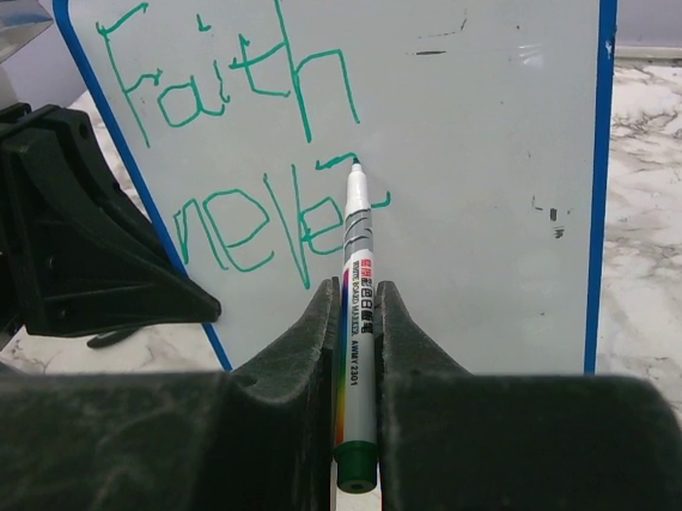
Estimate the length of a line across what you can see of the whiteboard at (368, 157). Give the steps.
Actual size ≈ 20.9 cm
Endpoints: (123, 157), (606, 157)
Size in the image = 606 − 123 = 483 px
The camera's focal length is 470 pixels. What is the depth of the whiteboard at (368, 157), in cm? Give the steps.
Depth = focal length × actual size / size in the image = 470 × 20.9 / 483 = 20.3 cm
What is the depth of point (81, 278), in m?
0.221
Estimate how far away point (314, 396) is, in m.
0.074
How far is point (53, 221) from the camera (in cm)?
20.3
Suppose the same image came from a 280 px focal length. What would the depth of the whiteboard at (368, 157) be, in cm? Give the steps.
Depth = focal length × actual size / size in the image = 280 × 20.9 / 483 = 12.1 cm
